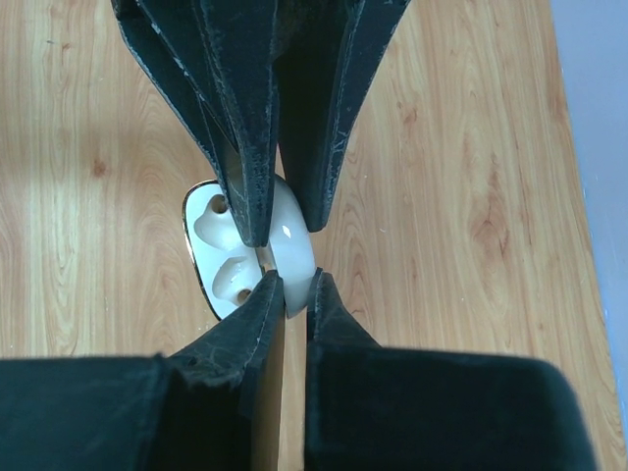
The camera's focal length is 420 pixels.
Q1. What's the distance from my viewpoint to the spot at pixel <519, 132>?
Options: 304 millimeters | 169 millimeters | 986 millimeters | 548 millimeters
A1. 548 millimeters

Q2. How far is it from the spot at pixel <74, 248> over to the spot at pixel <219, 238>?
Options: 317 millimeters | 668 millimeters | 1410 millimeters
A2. 317 millimeters

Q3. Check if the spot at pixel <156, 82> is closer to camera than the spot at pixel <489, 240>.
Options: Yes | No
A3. Yes

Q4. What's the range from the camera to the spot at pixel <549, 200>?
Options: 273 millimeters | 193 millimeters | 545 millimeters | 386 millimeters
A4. 545 millimeters

